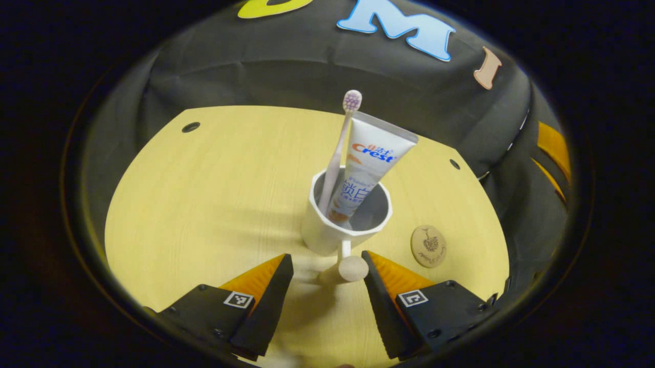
Question: The surface at (442, 197) — depth?
A: 4.9 inches B: 9.8 inches C: 13.8 inches D: 7.0 inches
Answer: C: 13.8 inches

Question: The surface at (384, 275) — depth?
A: 1.8 inches B: 8.4 inches C: 0.9 inches D: 3.9 inches
Answer: D: 3.9 inches

Question: The surface at (331, 131) — depth?
A: 16.6 inches B: 26.4 inches C: 41.9 inches
Answer: A: 16.6 inches

Question: The surface at (363, 71) — depth?
A: 10.7 inches B: 21.0 inches C: 15.0 inches
Answer: C: 15.0 inches

Question: The surface at (227, 144) — depth?
A: 19.0 inches B: 7.3 inches C: 4.5 inches D: 11.7 inches
Answer: D: 11.7 inches

